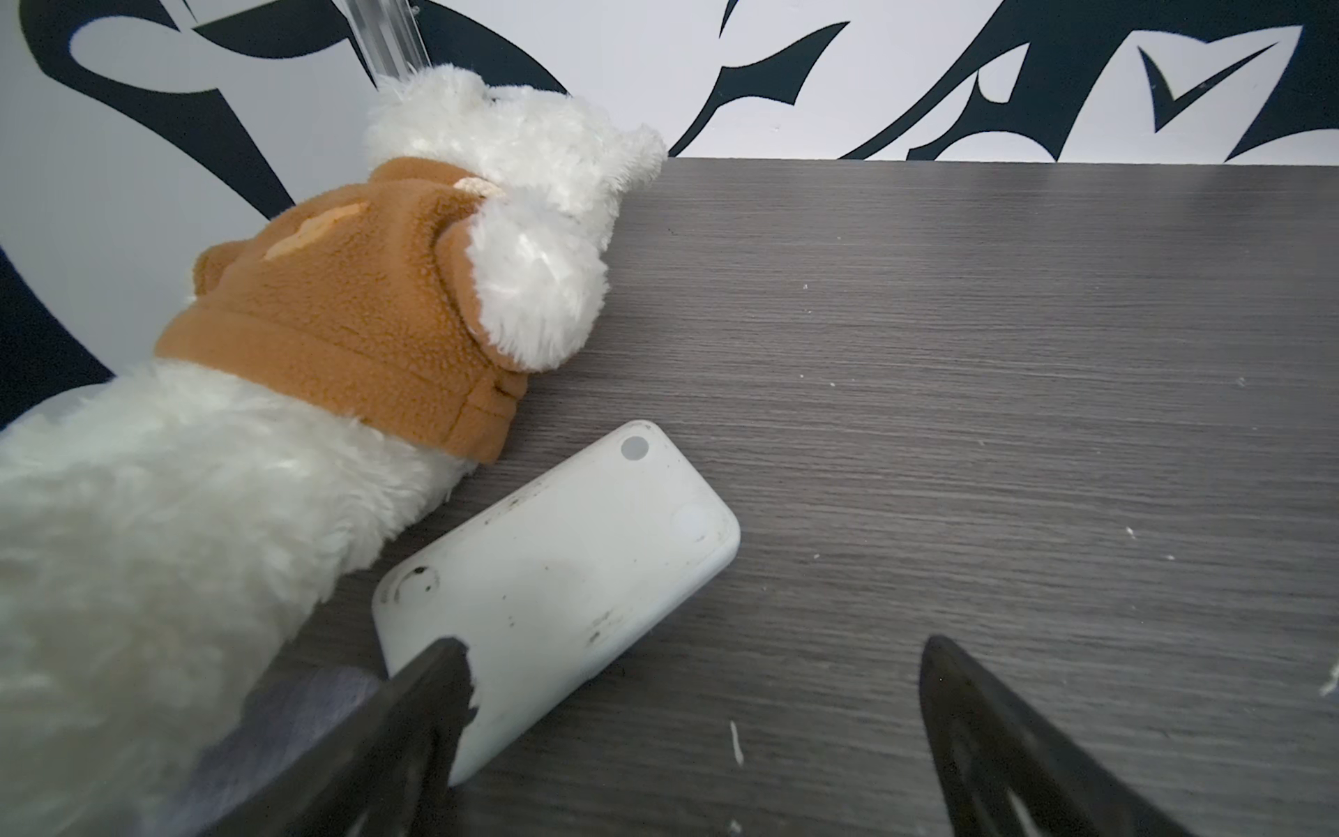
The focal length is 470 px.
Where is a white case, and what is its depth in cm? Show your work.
Position in the image: (555, 577)
Edge pixels: (483, 513), (606, 665)
Span in the image = √((606 - 483)² + (665 - 513)²) = 196 px
Real span ≈ 6.3 cm
Depth = focal length · real span / span in the image = 470 · 6.3 / 196 = 15.1 cm
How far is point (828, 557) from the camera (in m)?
0.173
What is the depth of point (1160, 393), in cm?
21.4
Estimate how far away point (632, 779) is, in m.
0.135
